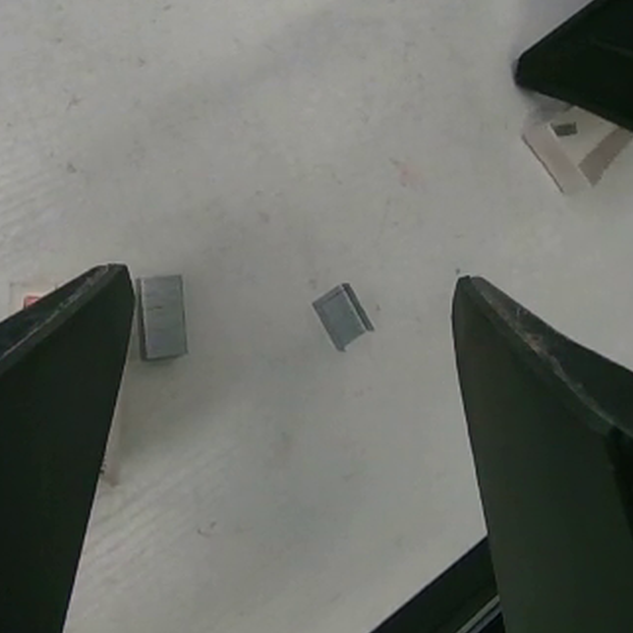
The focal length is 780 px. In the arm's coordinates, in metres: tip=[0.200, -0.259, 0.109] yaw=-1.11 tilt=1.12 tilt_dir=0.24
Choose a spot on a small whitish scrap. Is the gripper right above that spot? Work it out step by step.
Small whitish scrap: pixel (569, 144)
Where the gripper would land: (180, 310)
Gap right in the image ~ 0.151 m
Gap up in the image ~ 0.068 m
Image right, in the arm's axes = (cos(yaw), sin(yaw)) = (cos(-1.11), sin(-1.11)) = (0.445, -0.896)
Image up, in the arm's axes = (-sin(yaw), cos(yaw)) = (0.896, 0.445)
Move = gap right * image right + gap up * image up = 0.151 * (0.445, -0.896) + 0.068 * (0.896, 0.445) = (0.128, -0.105) m
Goal = tip + move = (0.200, -0.259) + (0.128, -0.105) = (0.328, -0.364) m
Length of the move = sqrt(0.128**2 + (-0.105)**2) = 0.166 m
Lined up (within 0.02 m)? 0.166 >= 0.02, so no
